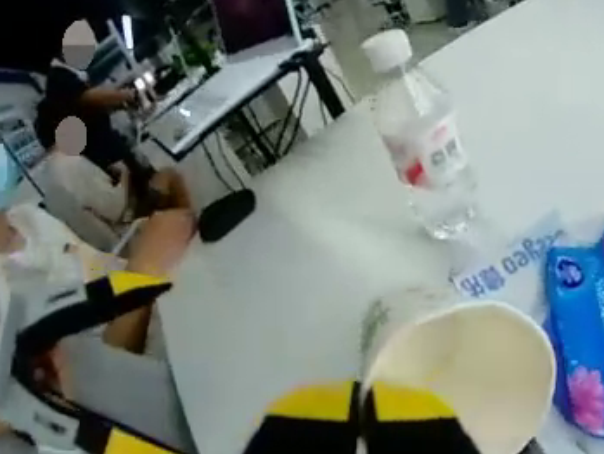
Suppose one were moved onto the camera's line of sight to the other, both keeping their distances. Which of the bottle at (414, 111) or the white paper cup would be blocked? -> the bottle
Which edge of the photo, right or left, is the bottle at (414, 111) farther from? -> left
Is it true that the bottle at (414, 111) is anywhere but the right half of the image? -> no
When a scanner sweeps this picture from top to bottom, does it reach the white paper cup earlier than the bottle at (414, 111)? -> no
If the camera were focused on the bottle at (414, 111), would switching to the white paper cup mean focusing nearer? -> yes
